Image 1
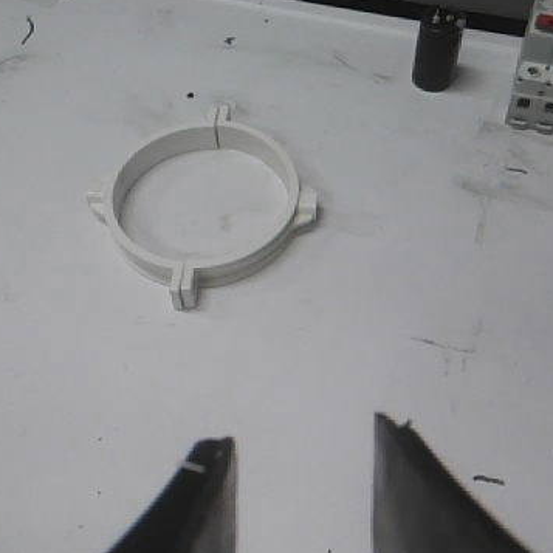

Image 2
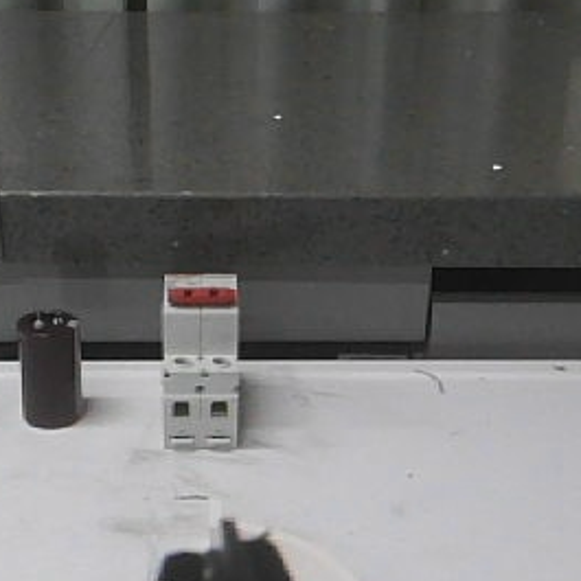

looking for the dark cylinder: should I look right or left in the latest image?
Left
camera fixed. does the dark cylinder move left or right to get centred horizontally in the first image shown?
Left
